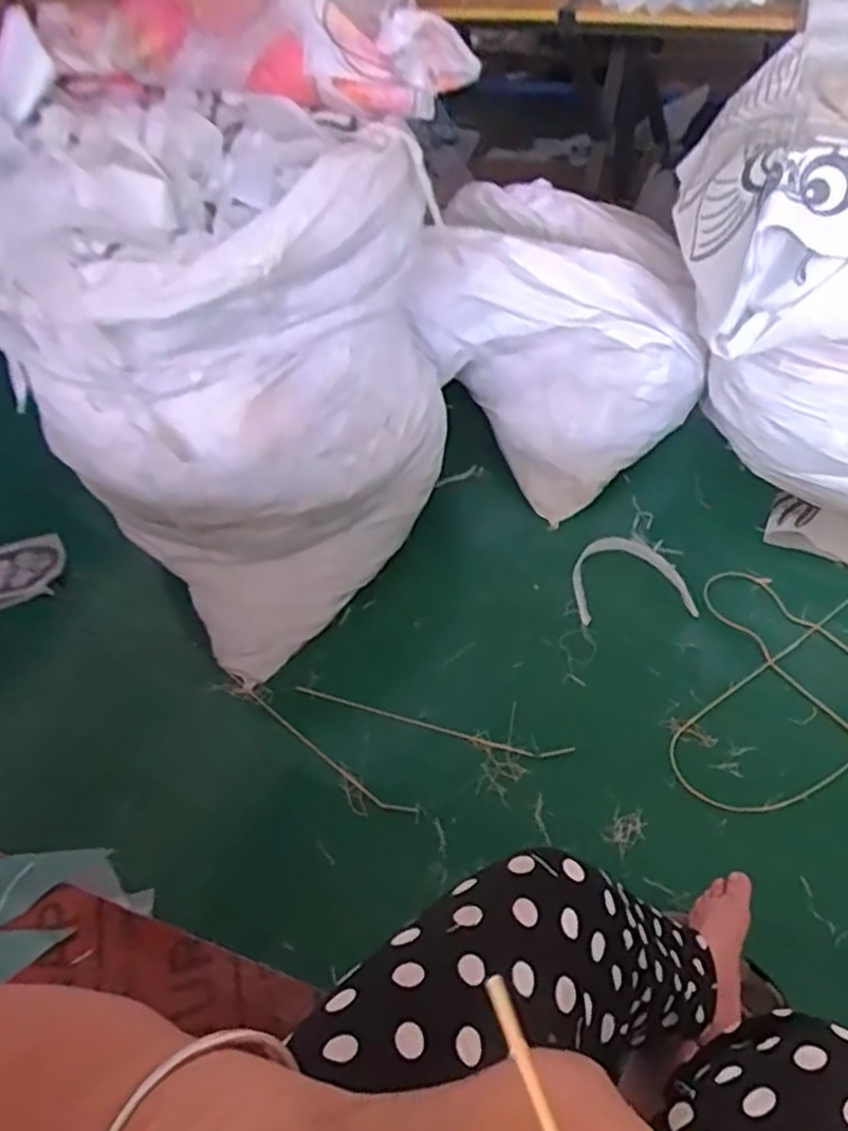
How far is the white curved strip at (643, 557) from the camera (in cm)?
171.5
